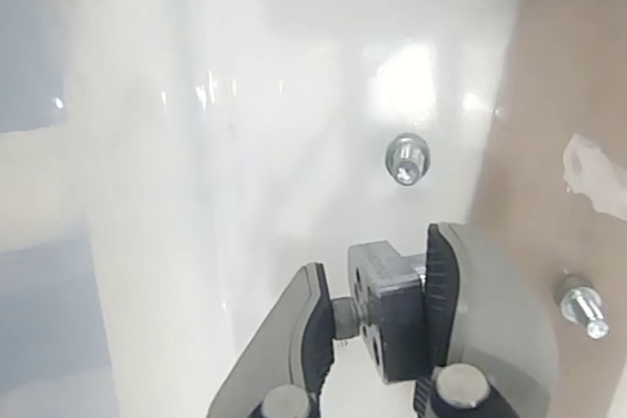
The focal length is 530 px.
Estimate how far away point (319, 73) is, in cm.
14.6
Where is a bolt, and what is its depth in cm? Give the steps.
Position in the image: (578, 301)
Endpoints: (560, 283), (609, 332)
Size in pixels = √((609 - 560)² + (332 - 283)²) = 69 px
Physical size ≈ 2.0 cm
Depth = focal length · physical size / size in pixels = 530 · 2.0 / 69 = 15.4 cm
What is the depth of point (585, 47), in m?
0.141
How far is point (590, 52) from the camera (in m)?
0.142
